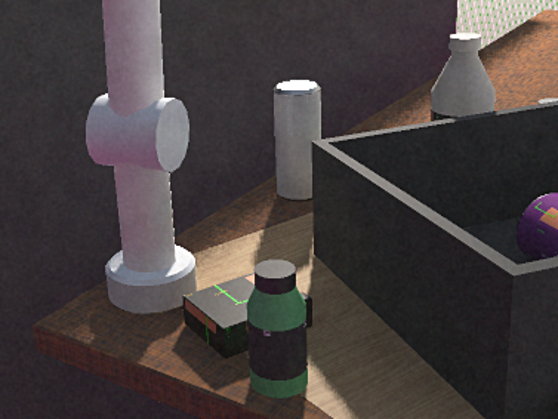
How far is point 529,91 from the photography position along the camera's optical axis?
1.373 metres

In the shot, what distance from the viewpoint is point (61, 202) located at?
1.023 meters

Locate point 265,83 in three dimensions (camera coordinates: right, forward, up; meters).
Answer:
(-0.023, 1.398, 0.213)

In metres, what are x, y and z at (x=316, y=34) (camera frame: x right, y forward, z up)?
(0.066, 1.518, 0.320)

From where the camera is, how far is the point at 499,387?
58.5 centimetres

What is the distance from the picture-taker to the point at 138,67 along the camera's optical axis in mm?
672

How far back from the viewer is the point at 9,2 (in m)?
0.889

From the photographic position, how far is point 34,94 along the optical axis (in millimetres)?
949

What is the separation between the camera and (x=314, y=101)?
3.060ft

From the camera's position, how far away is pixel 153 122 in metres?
0.676

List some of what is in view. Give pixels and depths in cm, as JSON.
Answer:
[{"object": "bottle", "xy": [277, 332], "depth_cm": 60.8}]
